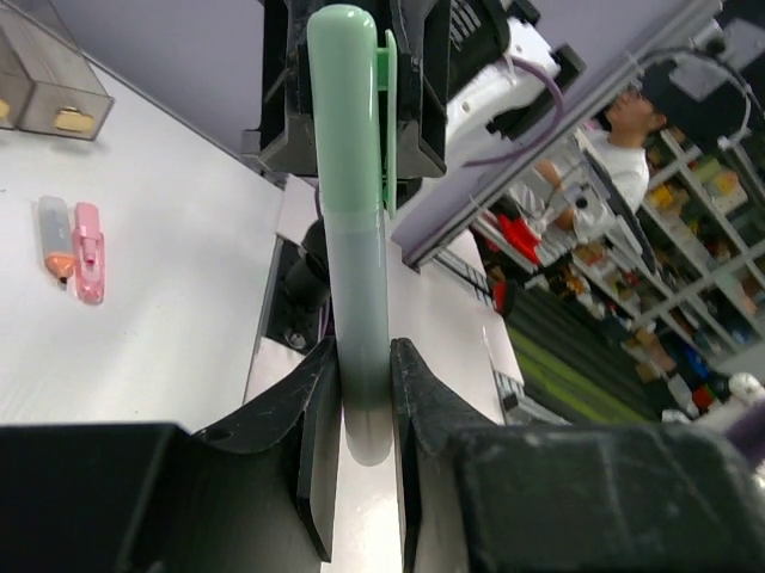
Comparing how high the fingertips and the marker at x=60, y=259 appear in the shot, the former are lower.
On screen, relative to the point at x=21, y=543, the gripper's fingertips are higher.
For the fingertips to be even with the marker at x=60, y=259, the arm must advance 8.2 inches.
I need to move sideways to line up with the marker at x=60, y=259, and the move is 11.4 inches to the left.
